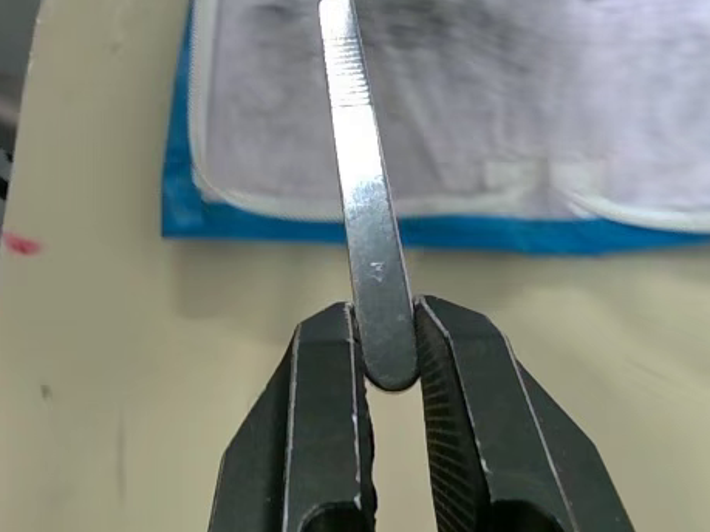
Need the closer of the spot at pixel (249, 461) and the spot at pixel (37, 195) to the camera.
That's the spot at pixel (249, 461).
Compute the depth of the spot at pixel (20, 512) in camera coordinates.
Roughly 4.8 inches.
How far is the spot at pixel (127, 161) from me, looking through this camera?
Approximately 5.9 inches.
